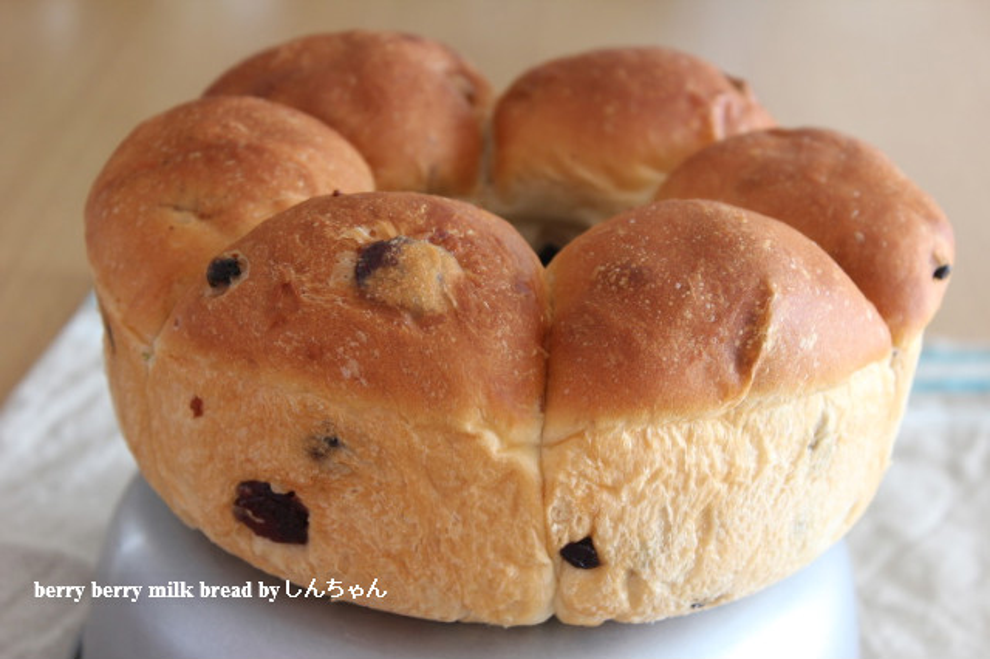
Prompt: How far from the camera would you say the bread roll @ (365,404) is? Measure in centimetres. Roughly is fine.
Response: I'd estimate 34 cm.

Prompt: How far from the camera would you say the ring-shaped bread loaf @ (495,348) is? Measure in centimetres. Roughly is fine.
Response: I'd estimate 34 cm.

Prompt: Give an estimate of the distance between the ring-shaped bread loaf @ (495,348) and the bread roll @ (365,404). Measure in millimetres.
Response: About 28 mm apart.

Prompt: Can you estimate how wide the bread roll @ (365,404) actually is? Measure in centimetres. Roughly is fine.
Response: Best guess: 9 cm.

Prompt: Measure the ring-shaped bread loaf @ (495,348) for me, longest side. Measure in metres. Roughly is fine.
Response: Somewhere around 0.17 m.

